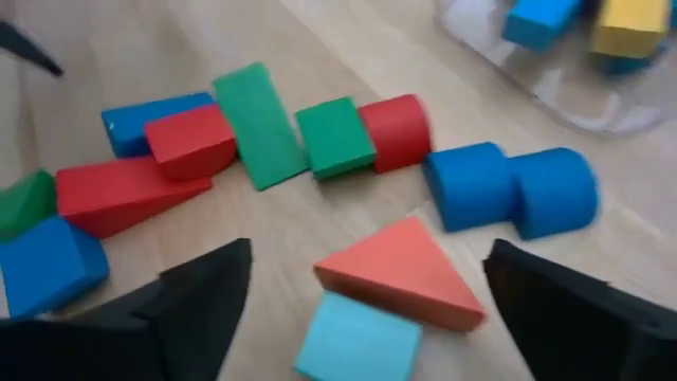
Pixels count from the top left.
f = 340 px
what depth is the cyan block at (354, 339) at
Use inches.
approximately 4.6 inches
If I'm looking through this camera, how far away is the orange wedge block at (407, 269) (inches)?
approximately 4.6 inches
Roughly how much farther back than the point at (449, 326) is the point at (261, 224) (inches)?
approximately 1.4 inches
